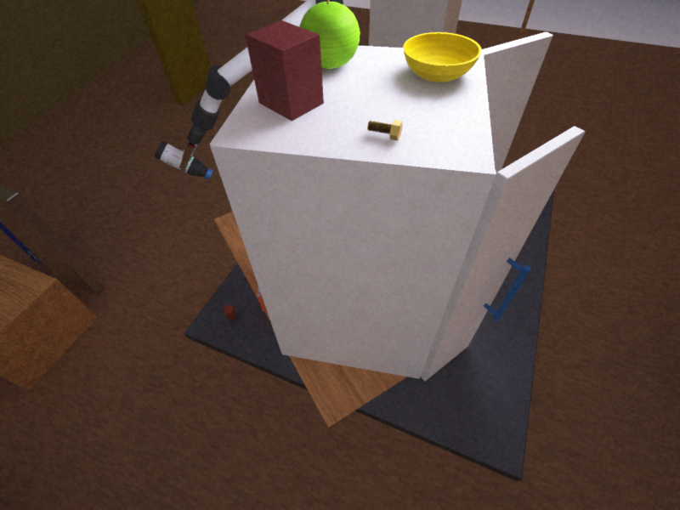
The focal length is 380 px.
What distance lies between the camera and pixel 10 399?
67.18 inches

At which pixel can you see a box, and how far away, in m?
[286, 68], 0.407 m

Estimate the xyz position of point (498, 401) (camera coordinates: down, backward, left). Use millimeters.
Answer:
(307, -786, -332)

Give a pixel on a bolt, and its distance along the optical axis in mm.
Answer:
(388, 129), 418 mm

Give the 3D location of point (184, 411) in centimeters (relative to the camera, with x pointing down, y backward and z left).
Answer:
(69.1, -165.4, 68.4)

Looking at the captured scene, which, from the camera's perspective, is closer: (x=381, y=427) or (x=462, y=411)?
(x=462, y=411)

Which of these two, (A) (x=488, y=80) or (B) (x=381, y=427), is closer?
(A) (x=488, y=80)

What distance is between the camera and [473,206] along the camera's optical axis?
1.378ft

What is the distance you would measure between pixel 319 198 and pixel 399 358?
0.44 metres

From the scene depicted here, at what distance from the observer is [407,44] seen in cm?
50.8

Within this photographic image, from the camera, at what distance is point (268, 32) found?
42.0cm

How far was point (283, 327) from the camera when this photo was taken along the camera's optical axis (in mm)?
753

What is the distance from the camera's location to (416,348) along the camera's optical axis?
71.1cm

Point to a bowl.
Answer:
[441, 54]

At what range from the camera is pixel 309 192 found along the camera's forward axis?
0.45 meters

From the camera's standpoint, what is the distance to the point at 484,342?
0.87m

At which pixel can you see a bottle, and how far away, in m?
(176, 160), 0.997 m

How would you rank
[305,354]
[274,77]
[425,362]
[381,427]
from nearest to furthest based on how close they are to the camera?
[274,77] < [425,362] < [305,354] < [381,427]

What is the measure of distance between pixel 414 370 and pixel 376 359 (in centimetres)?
8.2

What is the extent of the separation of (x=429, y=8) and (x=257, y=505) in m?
2.40

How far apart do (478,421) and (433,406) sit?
93 mm
